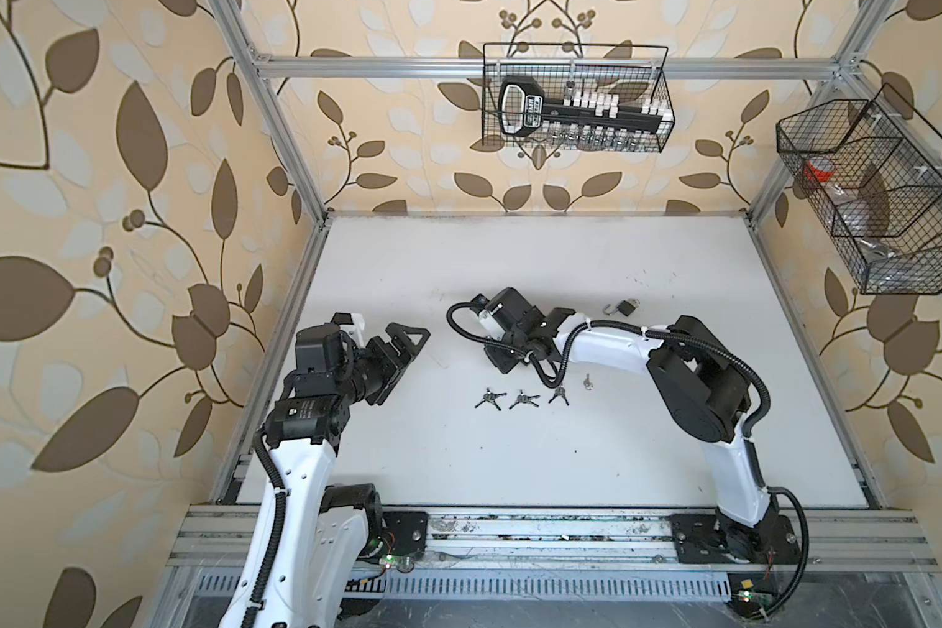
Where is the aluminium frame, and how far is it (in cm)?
(265, 71), 93.7 cm
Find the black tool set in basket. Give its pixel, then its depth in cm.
(525, 109), 85.8 cm
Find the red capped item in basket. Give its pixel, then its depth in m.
(818, 168), 0.891 m
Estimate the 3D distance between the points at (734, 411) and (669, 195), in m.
0.781
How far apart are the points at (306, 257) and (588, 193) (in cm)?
76.7
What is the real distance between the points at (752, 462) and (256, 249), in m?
0.988
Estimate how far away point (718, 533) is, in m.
0.743
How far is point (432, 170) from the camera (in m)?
1.152
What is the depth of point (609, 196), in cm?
121.9
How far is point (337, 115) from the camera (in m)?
1.049
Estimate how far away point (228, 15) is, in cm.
85.0
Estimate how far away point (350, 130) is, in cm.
107.4
